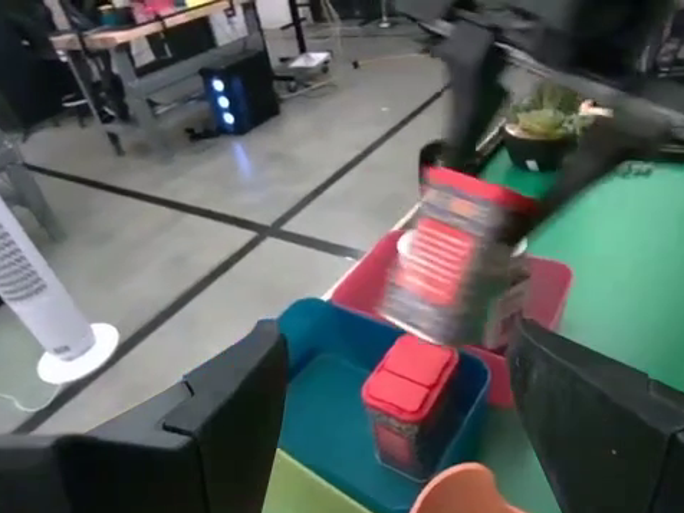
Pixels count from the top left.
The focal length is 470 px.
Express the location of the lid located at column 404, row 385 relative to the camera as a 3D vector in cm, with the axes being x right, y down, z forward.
(3.6, 8.5, 32.2)
